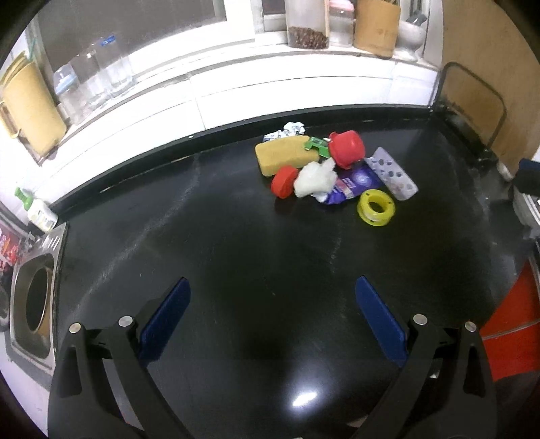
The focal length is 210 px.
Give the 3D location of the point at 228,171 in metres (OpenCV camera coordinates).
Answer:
(-0.077, -0.086, 0.364)

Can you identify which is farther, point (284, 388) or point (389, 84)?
point (389, 84)

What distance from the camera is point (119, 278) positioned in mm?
268

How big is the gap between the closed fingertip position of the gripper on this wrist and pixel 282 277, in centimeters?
13.4

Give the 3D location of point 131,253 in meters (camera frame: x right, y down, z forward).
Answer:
(-0.237, 0.058, 0.291)

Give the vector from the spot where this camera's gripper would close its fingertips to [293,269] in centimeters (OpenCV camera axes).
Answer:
(3.0, 3.1, 13.1)

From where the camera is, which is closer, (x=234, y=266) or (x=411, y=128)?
(x=234, y=266)

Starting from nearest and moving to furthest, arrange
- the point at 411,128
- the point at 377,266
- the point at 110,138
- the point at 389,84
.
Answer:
1. the point at 377,266
2. the point at 110,138
3. the point at 389,84
4. the point at 411,128

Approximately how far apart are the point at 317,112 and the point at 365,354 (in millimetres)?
440

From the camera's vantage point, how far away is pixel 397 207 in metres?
0.297

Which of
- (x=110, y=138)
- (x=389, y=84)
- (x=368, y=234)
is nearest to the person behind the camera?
(x=368, y=234)

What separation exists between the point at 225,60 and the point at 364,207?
339 millimetres

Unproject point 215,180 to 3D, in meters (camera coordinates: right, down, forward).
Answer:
(-0.099, -0.068, 0.356)

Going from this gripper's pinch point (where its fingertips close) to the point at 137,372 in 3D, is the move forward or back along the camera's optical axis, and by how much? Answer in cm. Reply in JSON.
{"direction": "back", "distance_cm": 8.9}

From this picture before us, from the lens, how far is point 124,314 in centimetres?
23.5

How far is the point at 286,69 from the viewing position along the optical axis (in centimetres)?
31.4

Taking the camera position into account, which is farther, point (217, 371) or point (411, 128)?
point (411, 128)

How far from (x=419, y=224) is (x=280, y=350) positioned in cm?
28.3

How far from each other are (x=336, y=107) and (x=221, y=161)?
278 millimetres

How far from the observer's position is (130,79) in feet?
0.913

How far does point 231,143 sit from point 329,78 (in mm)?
251

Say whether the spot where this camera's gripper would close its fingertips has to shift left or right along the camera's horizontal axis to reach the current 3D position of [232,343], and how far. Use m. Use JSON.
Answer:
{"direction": "left", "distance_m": 0.046}

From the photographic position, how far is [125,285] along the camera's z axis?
261mm

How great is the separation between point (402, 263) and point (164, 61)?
0.566 m

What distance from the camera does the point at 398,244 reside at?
0.264 m

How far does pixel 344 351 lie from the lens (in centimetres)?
20.0

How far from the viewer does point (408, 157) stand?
0.357 metres
